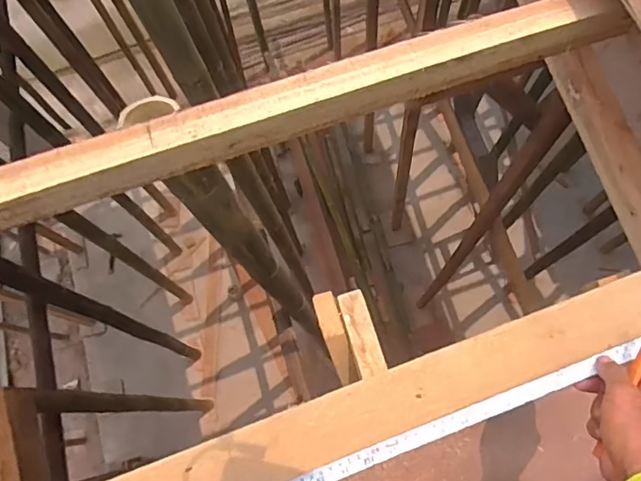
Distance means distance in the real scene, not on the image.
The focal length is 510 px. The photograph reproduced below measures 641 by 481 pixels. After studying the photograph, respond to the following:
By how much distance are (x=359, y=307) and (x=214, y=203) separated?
283mm

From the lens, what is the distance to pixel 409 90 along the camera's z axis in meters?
0.673

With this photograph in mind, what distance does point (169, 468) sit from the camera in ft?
1.695

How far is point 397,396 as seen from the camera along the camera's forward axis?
52.3 cm

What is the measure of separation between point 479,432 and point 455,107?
1.834 meters

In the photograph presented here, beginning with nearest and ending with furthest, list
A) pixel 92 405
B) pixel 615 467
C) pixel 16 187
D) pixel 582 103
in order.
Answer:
1. pixel 615 467
2. pixel 16 187
3. pixel 582 103
4. pixel 92 405

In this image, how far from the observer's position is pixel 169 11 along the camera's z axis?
100.3cm

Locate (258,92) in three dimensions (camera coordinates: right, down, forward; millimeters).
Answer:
(-75, -183, 650)

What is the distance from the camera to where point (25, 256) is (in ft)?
7.013

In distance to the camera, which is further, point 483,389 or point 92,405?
point 92,405

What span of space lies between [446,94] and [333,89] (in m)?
1.844

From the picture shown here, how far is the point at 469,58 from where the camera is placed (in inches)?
25.82

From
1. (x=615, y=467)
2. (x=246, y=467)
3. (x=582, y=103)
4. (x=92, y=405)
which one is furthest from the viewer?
(x=92, y=405)

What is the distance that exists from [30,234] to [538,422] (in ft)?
6.639

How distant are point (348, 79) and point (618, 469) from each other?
512mm

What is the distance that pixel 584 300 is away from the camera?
1.765 feet

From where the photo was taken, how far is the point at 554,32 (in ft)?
2.178

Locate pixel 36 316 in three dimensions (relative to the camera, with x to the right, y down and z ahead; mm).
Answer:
(-1102, 299, 2064)

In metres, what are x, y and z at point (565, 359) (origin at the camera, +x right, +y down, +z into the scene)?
(0.263, 0.128, 0.524)

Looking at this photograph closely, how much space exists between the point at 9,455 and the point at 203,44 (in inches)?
56.66

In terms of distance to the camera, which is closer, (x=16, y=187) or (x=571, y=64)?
(x=16, y=187)

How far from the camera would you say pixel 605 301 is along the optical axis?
532mm

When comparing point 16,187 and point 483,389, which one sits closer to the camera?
point 483,389
